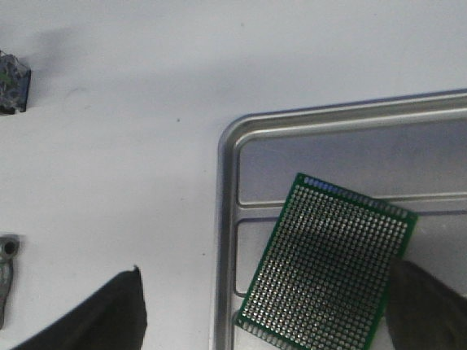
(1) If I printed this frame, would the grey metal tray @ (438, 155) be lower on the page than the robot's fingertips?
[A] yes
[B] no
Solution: [B]
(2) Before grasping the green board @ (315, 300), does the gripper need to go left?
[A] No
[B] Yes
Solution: [A]
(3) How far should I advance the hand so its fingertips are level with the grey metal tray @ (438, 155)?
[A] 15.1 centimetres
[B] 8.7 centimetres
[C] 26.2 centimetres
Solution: [B]
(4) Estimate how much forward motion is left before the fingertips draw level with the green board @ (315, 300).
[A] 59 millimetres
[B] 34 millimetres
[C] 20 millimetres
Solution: [A]
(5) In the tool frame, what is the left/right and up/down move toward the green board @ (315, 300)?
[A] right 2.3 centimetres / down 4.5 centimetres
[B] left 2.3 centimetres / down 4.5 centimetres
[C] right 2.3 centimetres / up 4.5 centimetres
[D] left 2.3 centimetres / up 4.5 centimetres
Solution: [A]
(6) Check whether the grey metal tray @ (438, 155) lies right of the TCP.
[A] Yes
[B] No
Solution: [A]
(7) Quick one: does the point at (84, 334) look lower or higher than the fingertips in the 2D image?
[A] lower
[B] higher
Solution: [A]
